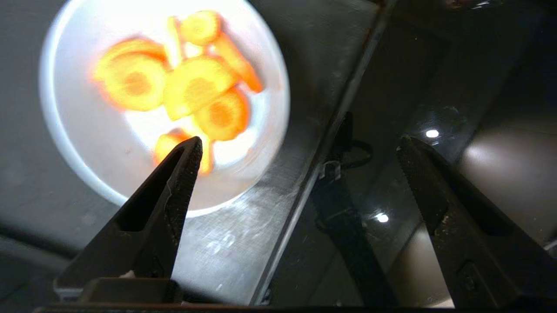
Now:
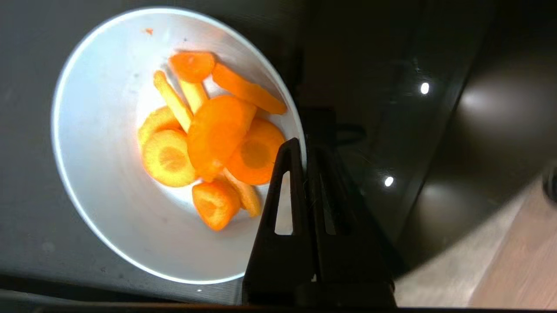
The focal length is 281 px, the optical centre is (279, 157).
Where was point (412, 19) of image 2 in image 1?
[473, 71]
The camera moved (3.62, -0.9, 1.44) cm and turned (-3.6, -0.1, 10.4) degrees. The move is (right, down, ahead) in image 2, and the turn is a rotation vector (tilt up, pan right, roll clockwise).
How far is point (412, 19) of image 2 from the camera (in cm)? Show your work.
In image 1: (473, 71)
Lens distortion: small
Without the rotation = (473, 71) rotated by (3.6, 0.1, -10.4) degrees = (458, 16)
Shift in x = 458 - 412 = 46 px
Pixels from centre = 458 - 279 = 179 px
Depth = (focal length · move right - pixels from centre · move ahead) / shift = (281 · 3.62 - 179 · 1.44) / 46 = (1017.22 - 257.76) / 46 = 759.46 / 46 = 16.5 cm
